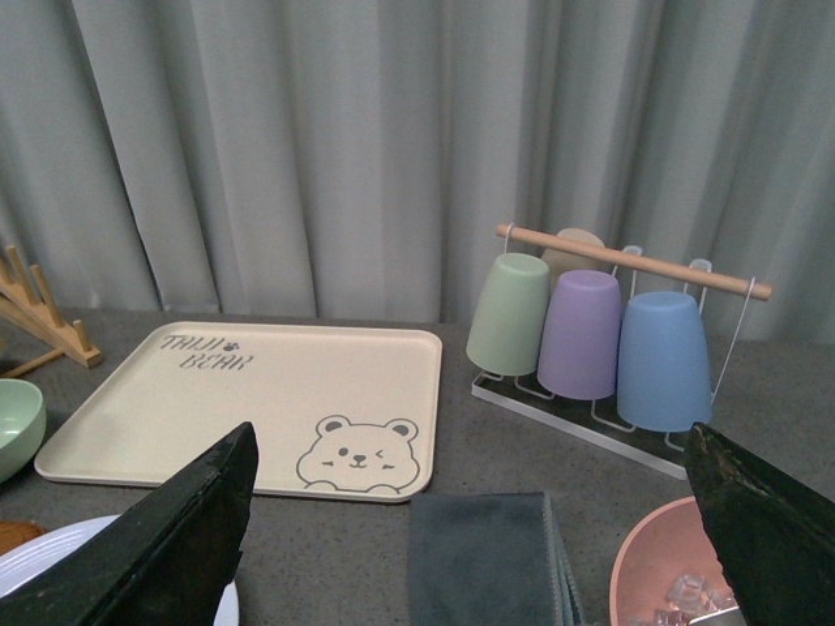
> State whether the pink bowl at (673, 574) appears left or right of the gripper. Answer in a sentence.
Compared with the jaws, the pink bowl at (673, 574) is off to the right.
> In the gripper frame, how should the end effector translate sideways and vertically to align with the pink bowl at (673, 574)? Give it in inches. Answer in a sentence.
The alignment correction needed for the pink bowl at (673, 574) in the tool frame is 6.4 in to the right and 9.9 in down.
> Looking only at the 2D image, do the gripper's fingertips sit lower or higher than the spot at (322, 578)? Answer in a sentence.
The gripper's fingertips are higher in the 2D image.
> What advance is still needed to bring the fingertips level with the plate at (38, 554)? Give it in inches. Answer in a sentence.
Counting only the direction the gripper points, the plate at (38, 554) is ahead of the jaw tips by 6.5 in.
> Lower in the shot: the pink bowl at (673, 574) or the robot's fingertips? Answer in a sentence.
The pink bowl at (673, 574) is lower in the shot.
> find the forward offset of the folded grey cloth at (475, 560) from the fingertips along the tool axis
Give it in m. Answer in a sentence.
The gripper's remaining advance to be level with the folded grey cloth at (475, 560) is 0.174 m.
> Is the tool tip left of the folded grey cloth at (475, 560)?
Yes.
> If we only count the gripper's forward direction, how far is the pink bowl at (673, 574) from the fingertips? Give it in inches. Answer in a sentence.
Only counting the approach direction, the pink bowl at (673, 574) is forward of the fingertip plane by 5.5 in.
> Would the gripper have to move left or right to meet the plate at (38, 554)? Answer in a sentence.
For alignment with the plate at (38, 554), the direction of travel is left.
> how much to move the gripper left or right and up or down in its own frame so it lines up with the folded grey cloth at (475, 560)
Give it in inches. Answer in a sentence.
To center the folded grey cloth at (475, 560) on the tool axis, the gripper moves 1.4 in to the right and 11.3 in down.
